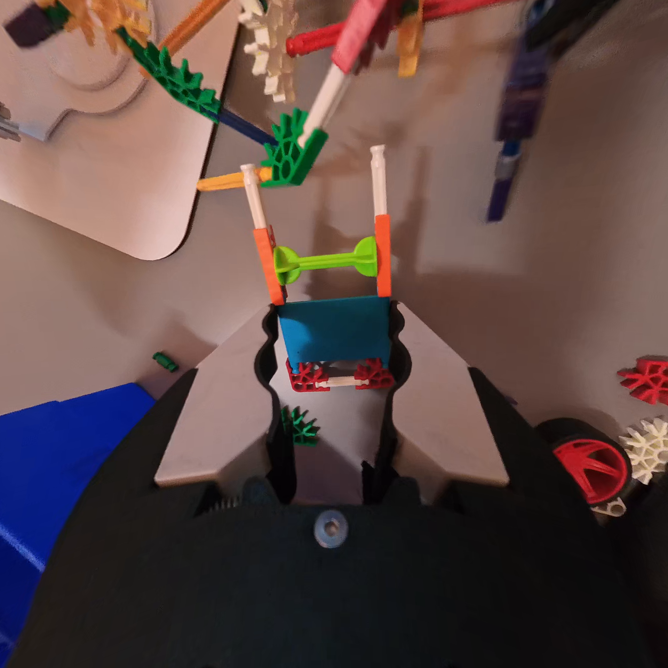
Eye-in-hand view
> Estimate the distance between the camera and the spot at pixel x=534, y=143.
Looks like 14.2 cm.
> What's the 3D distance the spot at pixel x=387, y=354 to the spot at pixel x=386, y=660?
I'd say 11.8 cm.
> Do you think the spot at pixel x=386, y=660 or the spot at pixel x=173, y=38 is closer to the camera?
Looks like the spot at pixel x=386, y=660.
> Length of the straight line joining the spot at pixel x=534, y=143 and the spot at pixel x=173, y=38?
17.6 cm or so.
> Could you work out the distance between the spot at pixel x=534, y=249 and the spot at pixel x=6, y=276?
Estimated: 35.6 cm.
